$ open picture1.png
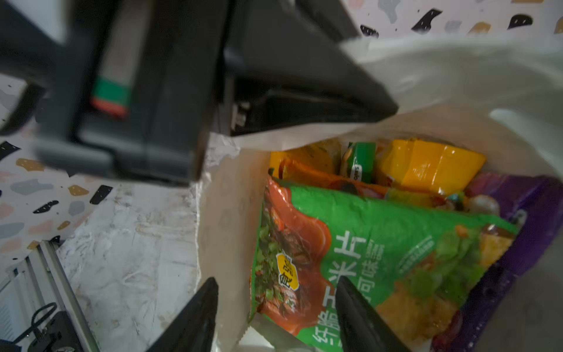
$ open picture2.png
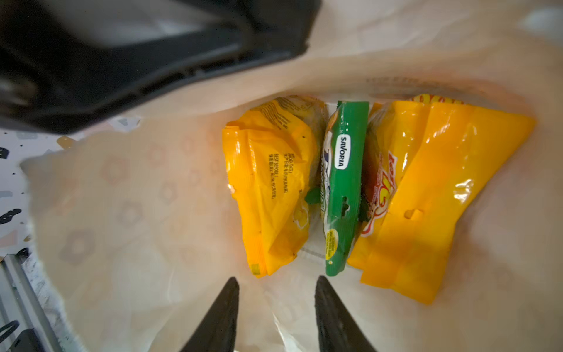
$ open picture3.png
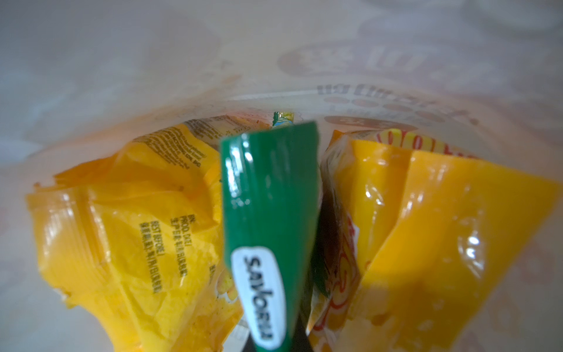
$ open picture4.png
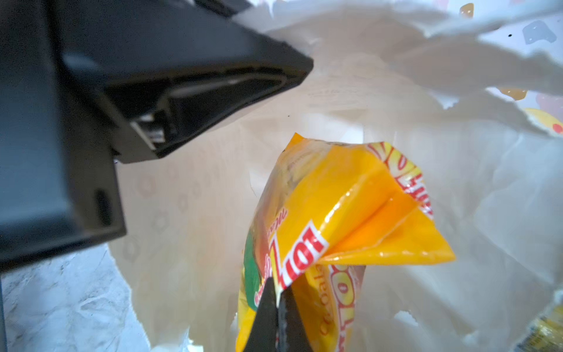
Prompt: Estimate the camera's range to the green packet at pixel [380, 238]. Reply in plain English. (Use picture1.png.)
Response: The green packet at pixel [380, 238] sits 0.109 metres from the camera.

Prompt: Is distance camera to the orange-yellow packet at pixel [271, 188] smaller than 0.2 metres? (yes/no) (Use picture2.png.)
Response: yes

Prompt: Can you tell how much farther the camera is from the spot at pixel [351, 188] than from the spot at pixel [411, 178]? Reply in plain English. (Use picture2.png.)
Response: How much farther the spot at pixel [351, 188] is than the spot at pixel [411, 178] from the camera: 0.024 metres.

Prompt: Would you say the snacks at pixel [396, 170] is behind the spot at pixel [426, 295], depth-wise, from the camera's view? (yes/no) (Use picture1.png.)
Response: yes

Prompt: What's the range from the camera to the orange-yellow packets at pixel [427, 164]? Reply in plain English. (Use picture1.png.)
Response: From the lens, the orange-yellow packets at pixel [427, 164] is about 0.149 metres away.

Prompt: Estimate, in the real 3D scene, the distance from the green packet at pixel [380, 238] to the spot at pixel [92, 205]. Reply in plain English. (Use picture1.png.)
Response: Between the green packet at pixel [380, 238] and the spot at pixel [92, 205], the distance is 0.712 metres.

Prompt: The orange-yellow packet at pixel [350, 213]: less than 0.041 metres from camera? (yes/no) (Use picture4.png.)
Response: no

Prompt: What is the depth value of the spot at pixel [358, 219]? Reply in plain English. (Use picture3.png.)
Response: The z-distance from the camera to the spot at pixel [358, 219] is 0.069 metres.

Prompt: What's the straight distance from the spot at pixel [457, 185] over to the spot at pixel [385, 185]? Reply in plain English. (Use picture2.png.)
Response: Taking depth into account, the spot at pixel [457, 185] and the spot at pixel [385, 185] are 0.037 metres apart.

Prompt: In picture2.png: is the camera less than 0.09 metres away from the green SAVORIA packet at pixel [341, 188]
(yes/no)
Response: no

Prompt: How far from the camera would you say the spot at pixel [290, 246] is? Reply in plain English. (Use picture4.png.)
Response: The estimated depth of the spot at pixel [290, 246] from the camera is 0.080 metres.

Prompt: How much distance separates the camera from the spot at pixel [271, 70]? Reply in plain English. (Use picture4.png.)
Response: Seen from the camera, the spot at pixel [271, 70] lies at a depth of 0.073 metres.

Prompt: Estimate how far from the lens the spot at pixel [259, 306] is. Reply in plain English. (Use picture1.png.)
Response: The spot at pixel [259, 306] has a depth from the camera of 0.165 metres.

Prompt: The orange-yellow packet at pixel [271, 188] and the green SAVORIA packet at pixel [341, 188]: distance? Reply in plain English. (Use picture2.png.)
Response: The estimated distance from the green SAVORIA packet at pixel [341, 188] to the orange-yellow packet at pixel [271, 188] is 0.051 metres.

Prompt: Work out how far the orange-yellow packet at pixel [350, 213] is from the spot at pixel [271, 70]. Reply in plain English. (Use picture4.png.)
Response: The orange-yellow packet at pixel [350, 213] and the spot at pixel [271, 70] are 0.057 metres apart.

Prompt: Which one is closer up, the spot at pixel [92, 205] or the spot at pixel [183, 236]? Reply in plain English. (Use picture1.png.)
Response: When the spot at pixel [92, 205] and the spot at pixel [183, 236] are compared by distance to the camera, the closer is the spot at pixel [183, 236].

